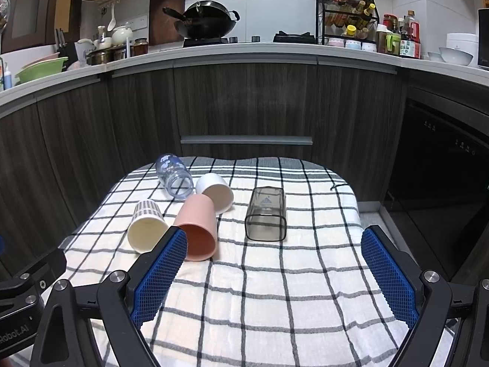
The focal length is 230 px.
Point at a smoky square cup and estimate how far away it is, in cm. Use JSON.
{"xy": [267, 214], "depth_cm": 43.8}
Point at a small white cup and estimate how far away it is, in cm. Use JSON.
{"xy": [215, 190], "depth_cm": 41.6}
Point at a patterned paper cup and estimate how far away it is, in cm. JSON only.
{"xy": [146, 225], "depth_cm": 31.0}
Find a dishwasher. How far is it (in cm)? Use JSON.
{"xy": [453, 177], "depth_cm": 56.3}
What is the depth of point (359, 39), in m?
1.05
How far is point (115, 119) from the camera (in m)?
0.93
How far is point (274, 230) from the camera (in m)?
0.40
